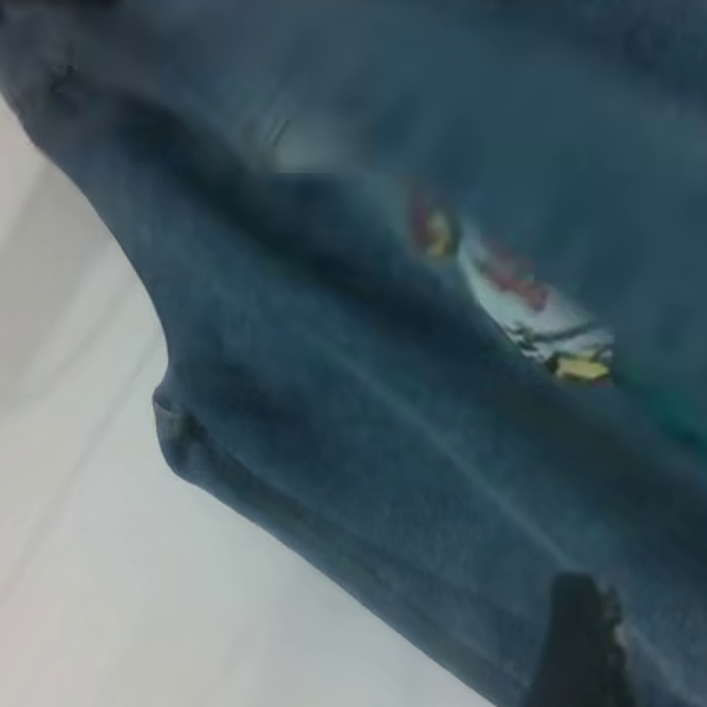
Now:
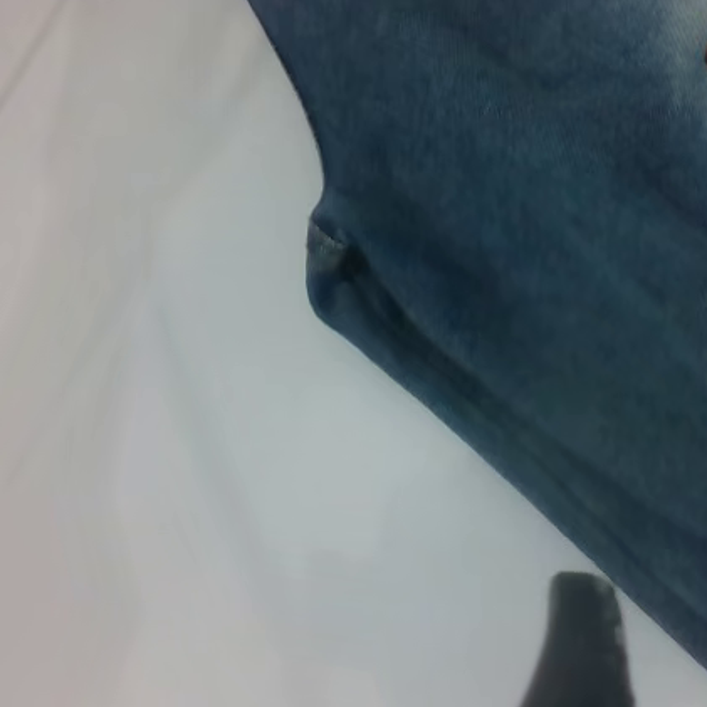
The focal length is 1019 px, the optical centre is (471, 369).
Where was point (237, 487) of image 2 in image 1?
[151, 621]
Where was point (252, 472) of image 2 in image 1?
[161, 606]
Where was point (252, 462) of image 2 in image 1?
[161, 598]
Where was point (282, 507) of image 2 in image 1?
[185, 632]
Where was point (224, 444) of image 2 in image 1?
[139, 586]
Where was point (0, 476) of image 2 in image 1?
out of view
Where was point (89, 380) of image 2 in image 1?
[39, 551]
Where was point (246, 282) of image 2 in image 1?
[145, 448]
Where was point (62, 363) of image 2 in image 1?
[19, 541]
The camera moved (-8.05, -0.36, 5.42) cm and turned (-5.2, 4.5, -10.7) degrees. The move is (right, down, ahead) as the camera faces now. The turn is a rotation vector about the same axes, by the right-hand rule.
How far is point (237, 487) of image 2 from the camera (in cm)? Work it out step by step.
Same point in image 1: (151, 621)
Lens distortion: small
Corrected for the turn = (151, 621) rotated by (5.2, -4.5, 10.7) degrees = (33, 460)
Shift in x = 33 - 237 = -204 px
Pixels from centre = 33 - 471 = -438 px
Depth = (focal length × move right - pixels from centre × move ahead) / shift = (1019 × (-8.05) - (-438) × 5.42) / (-204) = (-8202.95 - (-2373.96)) / (-204) = -5828.99 / (-204) = 28.6 cm
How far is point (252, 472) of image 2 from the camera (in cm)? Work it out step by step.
Same point in image 1: (161, 606)
Lens distortion: small
Corrected for the turn = (161, 606) rotated by (5.2, -4.5, 10.7) degrees = (46, 447)
Shift in x = 46 - 252 = -206 px
Pixels from centre = 46 - 471 = -425 px
Depth = (focal length × move right - pixels from centre × move ahead) / shift = (1019 × (-8.05) - (-425) × 5.42) / (-206) = (-8202.95 - (-2303.5)) / (-206) = -5899.45 / (-206) = 28.6 cm
